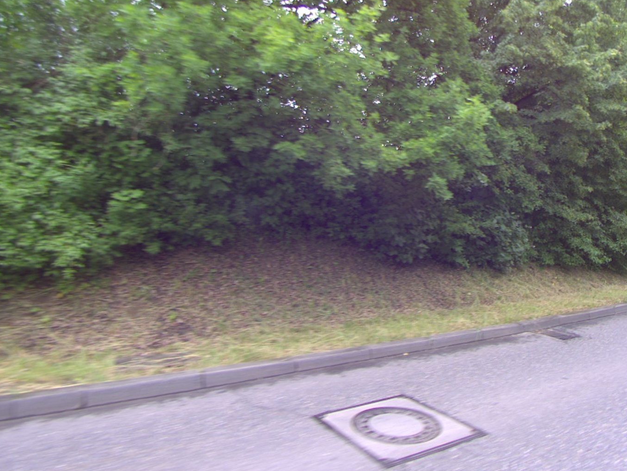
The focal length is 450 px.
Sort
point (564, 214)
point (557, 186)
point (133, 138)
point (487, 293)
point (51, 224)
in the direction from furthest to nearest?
point (557, 186), point (564, 214), point (487, 293), point (133, 138), point (51, 224)

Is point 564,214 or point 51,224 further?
point 564,214

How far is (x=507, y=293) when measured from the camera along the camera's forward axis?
922 centimetres

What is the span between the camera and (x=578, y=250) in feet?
38.7

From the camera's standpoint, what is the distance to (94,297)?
5.95 m

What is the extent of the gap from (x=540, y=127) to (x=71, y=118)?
341 inches

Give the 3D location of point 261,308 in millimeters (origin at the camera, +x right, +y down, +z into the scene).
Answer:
(-745, 1011, 6600)

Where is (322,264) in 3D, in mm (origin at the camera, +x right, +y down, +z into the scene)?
(167, 488, 8064)

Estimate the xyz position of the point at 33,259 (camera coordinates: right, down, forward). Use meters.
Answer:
(-3.47, 0.28, 5.84)

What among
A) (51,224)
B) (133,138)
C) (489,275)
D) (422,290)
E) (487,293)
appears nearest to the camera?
(51,224)

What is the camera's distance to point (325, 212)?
8788 millimetres

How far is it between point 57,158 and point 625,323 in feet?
29.4

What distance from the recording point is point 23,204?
5.84 m

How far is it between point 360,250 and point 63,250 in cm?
509

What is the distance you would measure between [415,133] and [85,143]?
15.7 ft

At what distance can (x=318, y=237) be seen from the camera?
868 centimetres

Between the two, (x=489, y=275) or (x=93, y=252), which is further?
(x=489, y=275)

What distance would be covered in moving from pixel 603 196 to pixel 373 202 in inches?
315

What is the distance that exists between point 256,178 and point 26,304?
406cm

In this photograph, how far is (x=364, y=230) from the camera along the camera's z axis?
28.9ft

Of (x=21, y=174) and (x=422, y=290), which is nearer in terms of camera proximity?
(x=21, y=174)

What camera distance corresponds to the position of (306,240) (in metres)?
8.50

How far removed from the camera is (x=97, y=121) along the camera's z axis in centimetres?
648
